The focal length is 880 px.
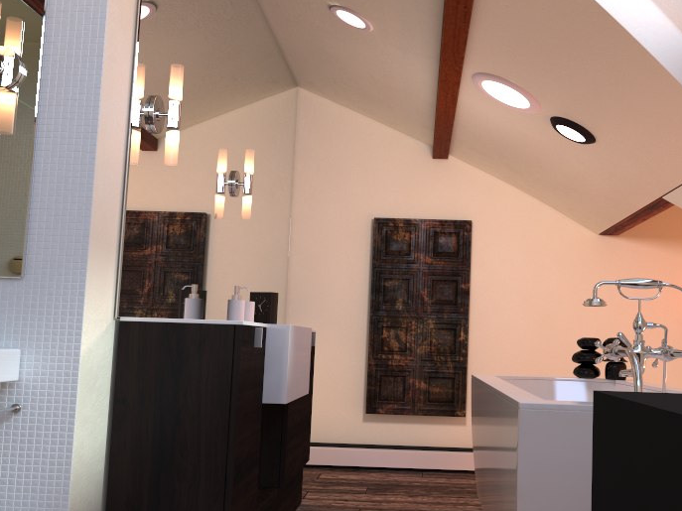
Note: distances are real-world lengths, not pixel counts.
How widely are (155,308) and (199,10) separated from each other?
1.20 metres

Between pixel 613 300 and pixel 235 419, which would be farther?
pixel 613 300

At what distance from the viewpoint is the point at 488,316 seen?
571cm

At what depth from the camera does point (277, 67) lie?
205 inches

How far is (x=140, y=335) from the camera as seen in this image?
2620 millimetres

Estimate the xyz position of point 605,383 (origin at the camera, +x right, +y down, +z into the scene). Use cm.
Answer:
(129, 63, 422)

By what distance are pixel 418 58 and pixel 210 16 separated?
1.09 metres

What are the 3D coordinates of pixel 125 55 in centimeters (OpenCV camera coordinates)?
(-63, -59, 266)

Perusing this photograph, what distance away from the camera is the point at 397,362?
568 cm

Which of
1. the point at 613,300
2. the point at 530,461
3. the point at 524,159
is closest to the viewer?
the point at 530,461

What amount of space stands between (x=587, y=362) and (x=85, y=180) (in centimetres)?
272

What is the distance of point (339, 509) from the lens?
165 inches

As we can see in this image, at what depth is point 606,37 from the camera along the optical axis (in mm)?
2975

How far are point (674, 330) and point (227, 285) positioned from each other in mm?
3118

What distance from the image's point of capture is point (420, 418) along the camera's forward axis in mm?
5691

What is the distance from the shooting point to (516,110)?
4.24 meters

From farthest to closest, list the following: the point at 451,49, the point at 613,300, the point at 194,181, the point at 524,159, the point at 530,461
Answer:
the point at 613,300 > the point at 524,159 > the point at 451,49 > the point at 194,181 > the point at 530,461

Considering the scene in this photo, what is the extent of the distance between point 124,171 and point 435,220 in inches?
131

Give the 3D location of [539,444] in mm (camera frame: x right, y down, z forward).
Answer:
(523, 497, 2282)

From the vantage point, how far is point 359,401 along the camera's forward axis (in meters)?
5.74

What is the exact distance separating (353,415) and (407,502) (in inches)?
53.8

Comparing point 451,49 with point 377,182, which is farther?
point 377,182
